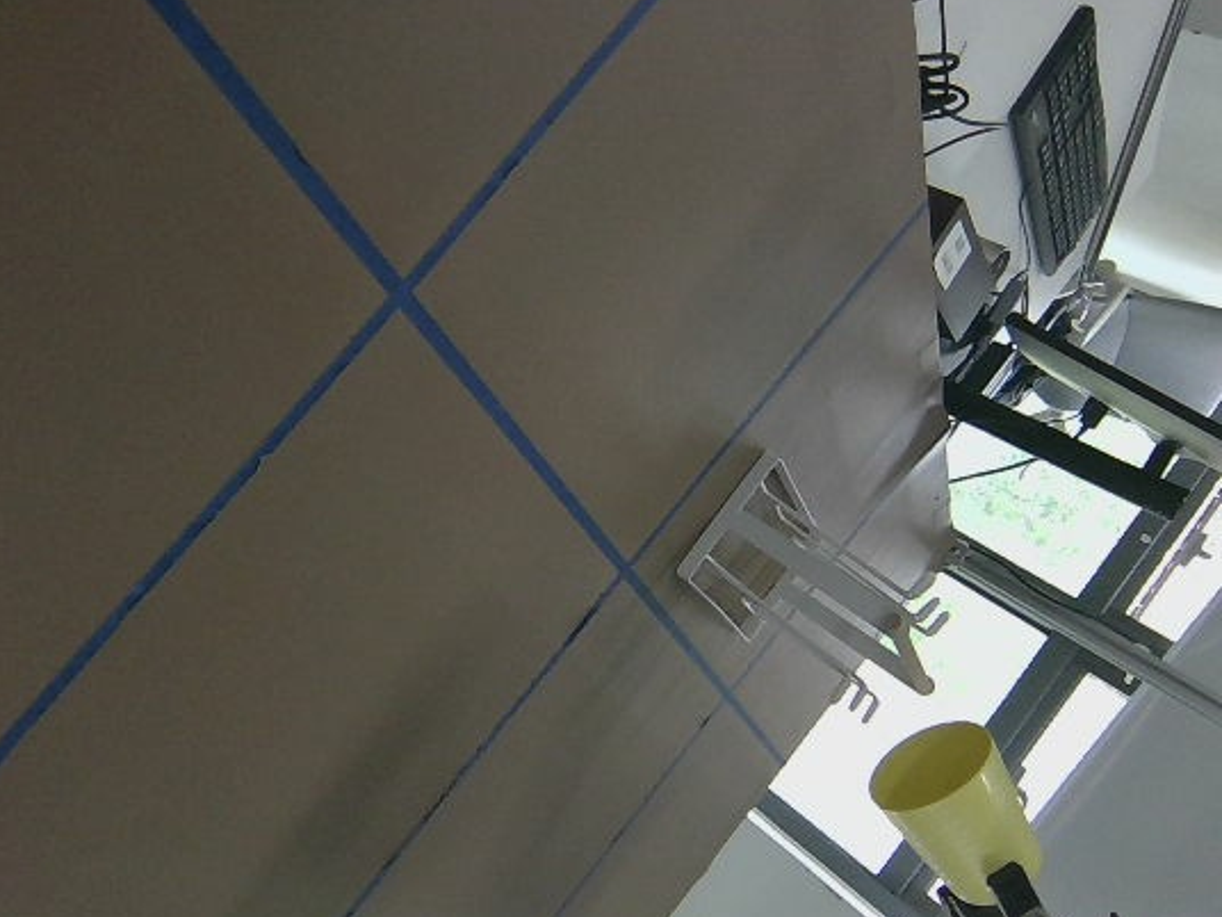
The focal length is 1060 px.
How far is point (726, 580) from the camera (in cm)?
98.9
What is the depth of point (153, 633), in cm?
51.1
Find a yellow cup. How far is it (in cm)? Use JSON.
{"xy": [944, 790], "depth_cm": 65.5}
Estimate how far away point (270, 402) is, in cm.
48.9
